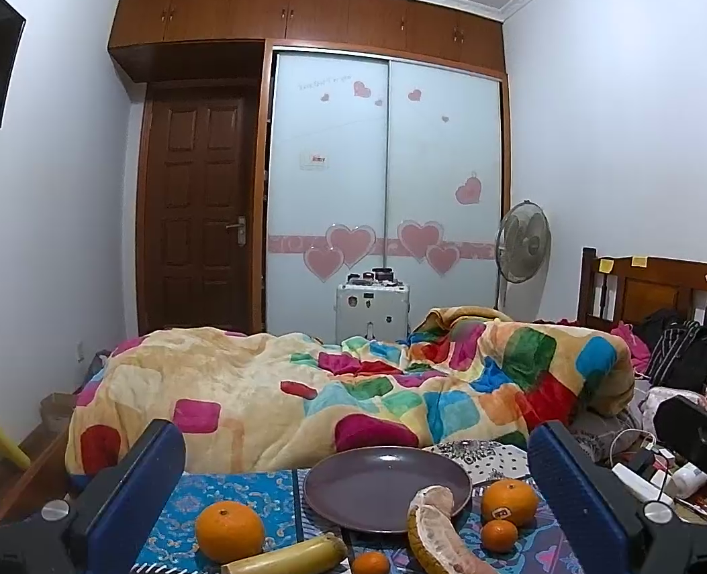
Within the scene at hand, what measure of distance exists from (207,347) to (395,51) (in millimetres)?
2110

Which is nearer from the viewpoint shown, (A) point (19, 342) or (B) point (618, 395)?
(B) point (618, 395)

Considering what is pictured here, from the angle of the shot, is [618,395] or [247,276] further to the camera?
[247,276]

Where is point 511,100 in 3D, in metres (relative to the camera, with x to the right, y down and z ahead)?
(1.031, -1.235, 2.371)

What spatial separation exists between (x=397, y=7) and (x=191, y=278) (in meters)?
2.31

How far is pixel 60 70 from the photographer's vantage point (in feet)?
4.62

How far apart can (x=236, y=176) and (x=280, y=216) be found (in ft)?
2.39

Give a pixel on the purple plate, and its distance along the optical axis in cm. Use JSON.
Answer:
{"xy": [355, 477], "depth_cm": 47.8}

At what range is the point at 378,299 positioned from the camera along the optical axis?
79.14 inches

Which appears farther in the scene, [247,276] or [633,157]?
[247,276]

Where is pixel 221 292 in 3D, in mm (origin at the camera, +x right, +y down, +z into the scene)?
(-920, 30, 2792)

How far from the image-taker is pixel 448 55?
2.29 meters

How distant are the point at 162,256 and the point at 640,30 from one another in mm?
3138

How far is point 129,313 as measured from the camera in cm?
268.4

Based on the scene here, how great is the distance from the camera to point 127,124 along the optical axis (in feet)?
8.14

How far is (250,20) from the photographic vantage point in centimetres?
203.8

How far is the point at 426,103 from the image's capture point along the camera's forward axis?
2326 mm

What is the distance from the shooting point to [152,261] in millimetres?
2695
